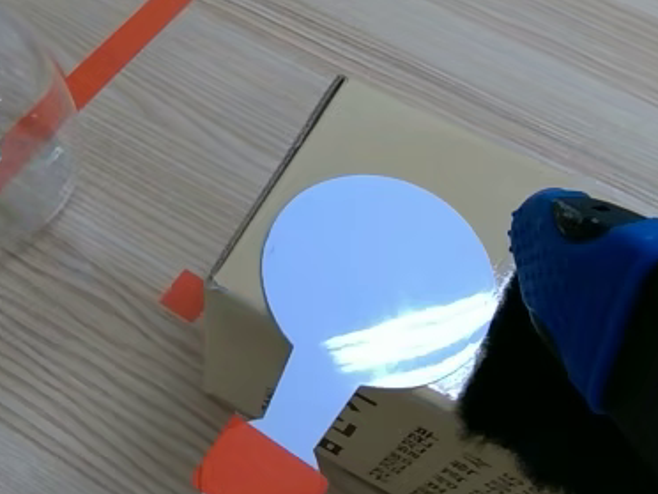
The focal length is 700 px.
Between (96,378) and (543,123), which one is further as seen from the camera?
(543,123)

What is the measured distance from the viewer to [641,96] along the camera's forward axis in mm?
401

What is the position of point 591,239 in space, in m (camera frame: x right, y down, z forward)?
(0.036, -0.001, 0.097)

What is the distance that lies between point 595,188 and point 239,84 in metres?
0.196

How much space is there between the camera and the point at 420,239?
8.41 inches

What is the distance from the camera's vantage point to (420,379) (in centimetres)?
19.2

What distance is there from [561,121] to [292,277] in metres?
0.242

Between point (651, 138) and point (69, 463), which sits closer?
point (69, 463)

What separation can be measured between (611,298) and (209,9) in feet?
1.171

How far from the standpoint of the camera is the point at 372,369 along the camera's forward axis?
192mm

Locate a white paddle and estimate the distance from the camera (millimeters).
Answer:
(377, 257), 209 millimeters

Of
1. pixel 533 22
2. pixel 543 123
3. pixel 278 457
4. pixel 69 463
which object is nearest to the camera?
pixel 278 457

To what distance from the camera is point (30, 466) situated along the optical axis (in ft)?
0.888

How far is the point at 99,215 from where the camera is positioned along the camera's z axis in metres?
0.326

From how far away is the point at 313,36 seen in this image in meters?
0.398

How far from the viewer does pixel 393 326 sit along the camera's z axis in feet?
0.651

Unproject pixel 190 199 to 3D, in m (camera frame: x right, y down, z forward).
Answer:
(-0.068, -0.024, 0.336)

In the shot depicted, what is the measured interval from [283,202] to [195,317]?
110 millimetres
